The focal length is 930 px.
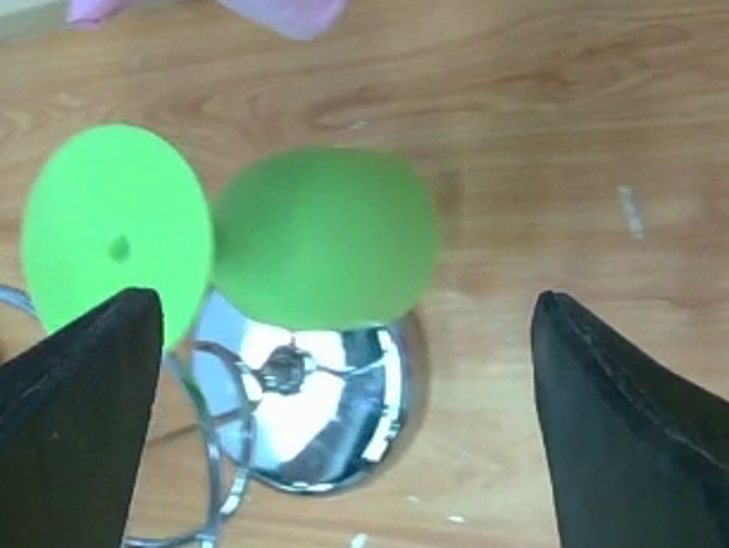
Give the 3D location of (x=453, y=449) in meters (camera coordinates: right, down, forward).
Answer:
(0.048, 0.092, 0.504)

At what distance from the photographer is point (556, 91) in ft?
1.514

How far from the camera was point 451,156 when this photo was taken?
0.491 metres

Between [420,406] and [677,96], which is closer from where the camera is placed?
[677,96]

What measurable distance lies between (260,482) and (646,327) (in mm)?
248

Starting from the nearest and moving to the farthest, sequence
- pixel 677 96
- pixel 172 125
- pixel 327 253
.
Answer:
1. pixel 327 253
2. pixel 677 96
3. pixel 172 125

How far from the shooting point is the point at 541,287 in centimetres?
47.4

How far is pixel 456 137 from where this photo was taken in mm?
488

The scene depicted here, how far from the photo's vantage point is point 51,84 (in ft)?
2.032

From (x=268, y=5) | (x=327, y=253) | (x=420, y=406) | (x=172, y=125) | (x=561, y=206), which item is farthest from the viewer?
(x=172, y=125)

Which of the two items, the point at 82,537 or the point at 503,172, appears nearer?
the point at 82,537

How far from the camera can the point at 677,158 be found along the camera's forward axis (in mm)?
437

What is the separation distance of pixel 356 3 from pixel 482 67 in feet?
0.279

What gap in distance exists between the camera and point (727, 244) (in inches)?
16.94

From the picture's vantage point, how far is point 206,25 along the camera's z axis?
1.826ft

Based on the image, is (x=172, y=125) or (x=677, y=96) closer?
(x=677, y=96)

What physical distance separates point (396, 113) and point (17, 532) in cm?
42.7

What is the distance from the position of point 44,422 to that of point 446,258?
15.95 inches

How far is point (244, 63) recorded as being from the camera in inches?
21.53

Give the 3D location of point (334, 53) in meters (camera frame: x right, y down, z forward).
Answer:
(-0.017, -0.125, 0.518)

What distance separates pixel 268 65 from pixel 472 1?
131mm

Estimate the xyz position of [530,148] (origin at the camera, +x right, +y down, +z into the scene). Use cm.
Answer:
(8.5, -6.5, 47.1)
